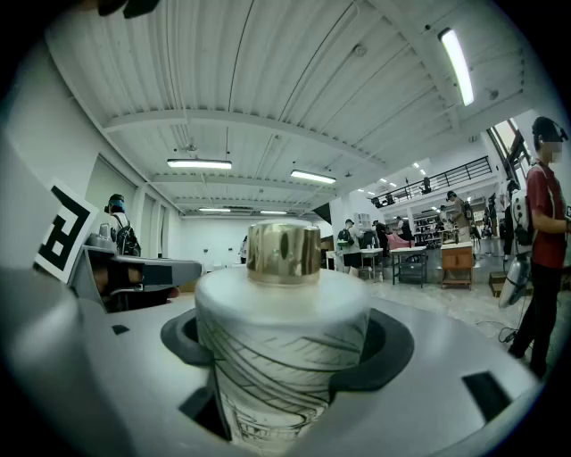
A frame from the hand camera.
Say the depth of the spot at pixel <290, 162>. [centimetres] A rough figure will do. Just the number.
282
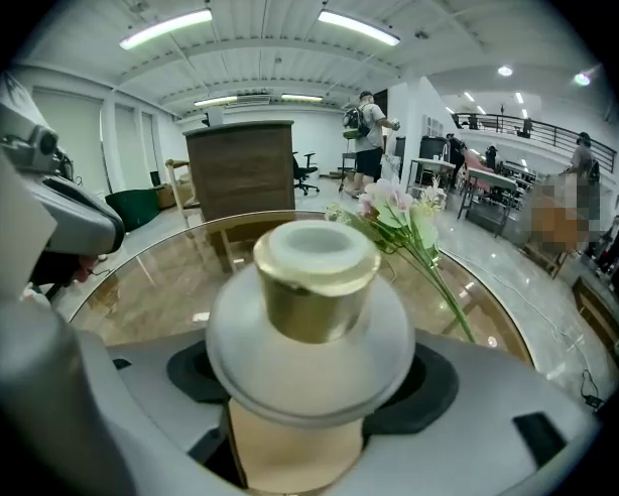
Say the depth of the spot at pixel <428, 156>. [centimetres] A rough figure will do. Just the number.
225
